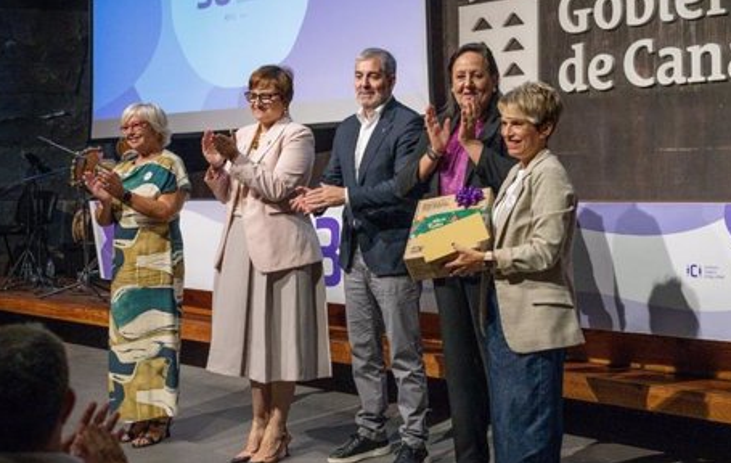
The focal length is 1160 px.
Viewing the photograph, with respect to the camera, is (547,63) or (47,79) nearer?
(547,63)

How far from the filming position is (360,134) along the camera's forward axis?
420 cm

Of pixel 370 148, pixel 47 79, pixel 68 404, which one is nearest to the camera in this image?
pixel 68 404

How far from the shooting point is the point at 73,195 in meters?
8.93

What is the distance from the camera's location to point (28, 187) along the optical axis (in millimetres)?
8445

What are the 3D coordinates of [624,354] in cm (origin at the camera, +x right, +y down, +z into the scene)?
(106, 51, 476)

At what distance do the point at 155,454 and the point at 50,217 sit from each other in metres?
4.46

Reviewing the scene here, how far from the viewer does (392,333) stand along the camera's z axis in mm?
4063

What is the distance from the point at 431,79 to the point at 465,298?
1917mm

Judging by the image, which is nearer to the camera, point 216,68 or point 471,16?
point 471,16

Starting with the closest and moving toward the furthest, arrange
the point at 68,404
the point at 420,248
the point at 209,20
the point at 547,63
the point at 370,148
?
the point at 68,404
the point at 420,248
the point at 370,148
the point at 547,63
the point at 209,20

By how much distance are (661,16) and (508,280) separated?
1943mm

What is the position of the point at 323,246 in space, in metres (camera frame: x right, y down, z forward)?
(-0.20, 0.07, 5.61)

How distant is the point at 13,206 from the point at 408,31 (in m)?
4.66

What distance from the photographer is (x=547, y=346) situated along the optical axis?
305 cm

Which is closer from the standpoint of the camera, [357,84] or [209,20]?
[357,84]

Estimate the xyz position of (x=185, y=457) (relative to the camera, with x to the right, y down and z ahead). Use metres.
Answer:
(-0.70, 0.88, 4.51)

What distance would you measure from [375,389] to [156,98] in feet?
11.6

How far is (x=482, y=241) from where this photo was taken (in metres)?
3.20

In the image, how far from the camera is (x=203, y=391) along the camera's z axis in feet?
19.1

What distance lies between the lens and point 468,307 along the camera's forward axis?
372 cm

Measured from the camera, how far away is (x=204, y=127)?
268 inches

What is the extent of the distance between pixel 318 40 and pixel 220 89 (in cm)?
91
